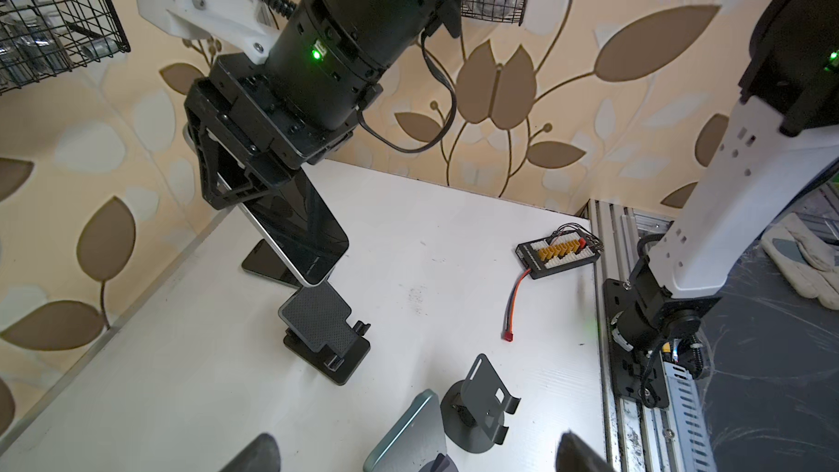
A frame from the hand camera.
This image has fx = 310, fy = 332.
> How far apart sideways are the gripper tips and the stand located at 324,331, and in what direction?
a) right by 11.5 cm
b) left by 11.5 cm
b
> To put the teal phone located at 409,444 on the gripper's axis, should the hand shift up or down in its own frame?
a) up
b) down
b
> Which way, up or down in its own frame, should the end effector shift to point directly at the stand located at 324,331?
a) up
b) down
b
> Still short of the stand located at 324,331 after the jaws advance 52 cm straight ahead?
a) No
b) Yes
a
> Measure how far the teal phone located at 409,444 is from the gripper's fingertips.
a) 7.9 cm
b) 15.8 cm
b
